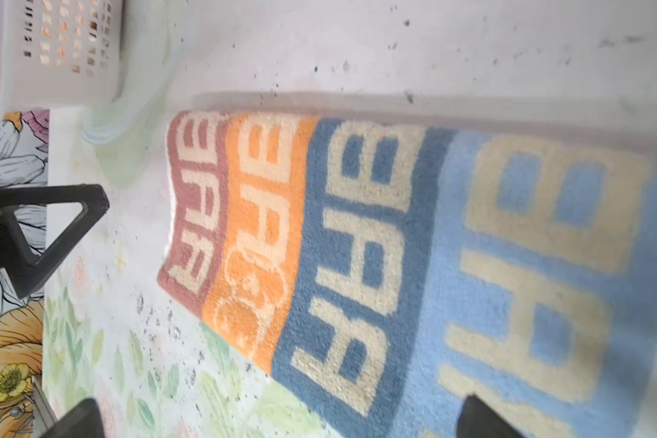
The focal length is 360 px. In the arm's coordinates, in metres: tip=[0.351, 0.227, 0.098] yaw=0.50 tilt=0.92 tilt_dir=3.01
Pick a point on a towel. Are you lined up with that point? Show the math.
Towel: pixel (415, 266)
Spot straight below the gripper: (403, 350)
Gap right in the picture: about 0.006 m
Gap up in the picture: about 0.032 m
Picture right, in the arm's axes = (cos(yaw), sin(yaw)) = (cos(0.50), sin(0.50)) = (0.878, 0.479)
Picture up, in the arm's axes = (-sin(yaw), cos(yaw)) = (-0.479, 0.878)
Move = gap right * picture right + gap up * picture up = 0.006 * (0.878, 0.479) + 0.032 * (-0.479, 0.878) = (-0.010, 0.031) m
Goal = tip + move = (0.351, 0.227) + (-0.010, 0.031) = (0.341, 0.258) m
Length of the move = sqrt((-0.010)^2 + 0.031^2) = 0.033 m
Lined up (within 0.02 m)? 0.033 >= 0.02, so no
